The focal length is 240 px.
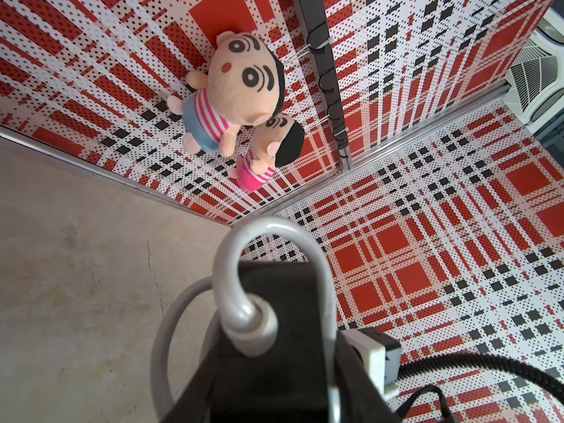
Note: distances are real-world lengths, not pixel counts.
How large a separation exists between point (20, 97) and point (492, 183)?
1035 millimetres

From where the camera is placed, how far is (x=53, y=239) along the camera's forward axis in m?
0.33

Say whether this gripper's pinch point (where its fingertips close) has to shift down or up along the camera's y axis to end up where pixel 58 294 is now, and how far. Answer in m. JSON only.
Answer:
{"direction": "down", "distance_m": 0.054}

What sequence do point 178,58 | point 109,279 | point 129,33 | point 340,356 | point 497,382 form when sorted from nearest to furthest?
point 340,356, point 129,33, point 178,58, point 109,279, point 497,382

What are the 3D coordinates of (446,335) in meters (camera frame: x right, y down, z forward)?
(0.432, 0.306, 0.635)

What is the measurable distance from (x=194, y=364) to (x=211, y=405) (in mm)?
489

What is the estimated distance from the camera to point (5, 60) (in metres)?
0.30

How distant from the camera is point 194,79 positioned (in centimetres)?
35.9

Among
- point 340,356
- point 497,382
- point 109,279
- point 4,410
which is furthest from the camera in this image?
point 497,382

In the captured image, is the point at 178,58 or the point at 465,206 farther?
the point at 465,206

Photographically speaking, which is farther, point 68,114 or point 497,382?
point 497,382

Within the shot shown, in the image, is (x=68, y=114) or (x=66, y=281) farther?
(x=68, y=114)

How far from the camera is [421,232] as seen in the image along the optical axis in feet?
2.33

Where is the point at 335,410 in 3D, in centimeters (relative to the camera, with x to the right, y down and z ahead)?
(1.5, 5.3, 6.9)

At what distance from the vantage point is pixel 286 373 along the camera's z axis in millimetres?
68

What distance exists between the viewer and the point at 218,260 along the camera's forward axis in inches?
2.82

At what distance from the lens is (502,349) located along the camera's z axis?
590mm

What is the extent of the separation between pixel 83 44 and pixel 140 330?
0.40 metres

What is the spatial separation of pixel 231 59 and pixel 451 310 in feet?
2.48

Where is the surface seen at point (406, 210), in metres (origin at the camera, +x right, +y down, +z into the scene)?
(0.383, -0.004, 0.739)

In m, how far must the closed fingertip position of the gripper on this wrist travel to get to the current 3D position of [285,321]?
0.03

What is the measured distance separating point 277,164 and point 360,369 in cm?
44.2

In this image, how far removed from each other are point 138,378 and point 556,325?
0.89 meters

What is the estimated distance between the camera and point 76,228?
1.206ft

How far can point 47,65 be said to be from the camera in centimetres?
31.5

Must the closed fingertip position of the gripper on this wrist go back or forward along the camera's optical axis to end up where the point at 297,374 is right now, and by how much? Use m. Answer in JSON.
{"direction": "back", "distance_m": 0.028}

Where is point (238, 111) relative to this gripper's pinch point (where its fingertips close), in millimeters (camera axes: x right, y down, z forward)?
(-60, -179, 231)
